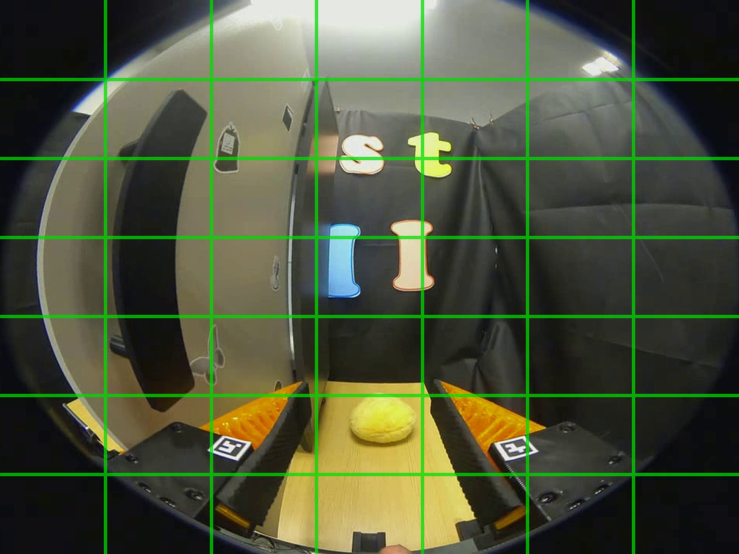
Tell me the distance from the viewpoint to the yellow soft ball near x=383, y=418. approx. 440 mm
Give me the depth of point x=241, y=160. approx. 170 mm
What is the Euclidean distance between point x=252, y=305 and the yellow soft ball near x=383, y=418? approx. 405 mm
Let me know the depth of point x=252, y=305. approx. 228 mm
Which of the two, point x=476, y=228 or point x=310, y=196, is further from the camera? point x=476, y=228
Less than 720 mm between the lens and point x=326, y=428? yes
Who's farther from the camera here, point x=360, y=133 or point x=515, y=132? point x=360, y=133
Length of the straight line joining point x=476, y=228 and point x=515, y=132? approx. 467 mm
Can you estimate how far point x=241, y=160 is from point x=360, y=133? approx. 856 mm
